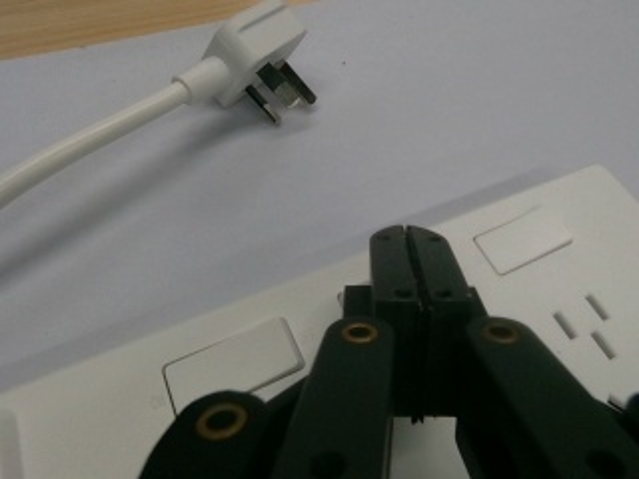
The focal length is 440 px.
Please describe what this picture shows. The picture shows a black gripper in front of a white power strip, with a white plug and its cable lying on a pale surface behind it.
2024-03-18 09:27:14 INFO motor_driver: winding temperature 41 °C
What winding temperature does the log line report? The log line reports a winding temperature of 41 °C.
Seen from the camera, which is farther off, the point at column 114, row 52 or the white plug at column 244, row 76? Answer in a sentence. The point at column 114, row 52 sits farther back.
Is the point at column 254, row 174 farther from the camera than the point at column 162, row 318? Yep
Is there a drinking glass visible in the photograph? No, there is no drinking glass visible in the photograph.
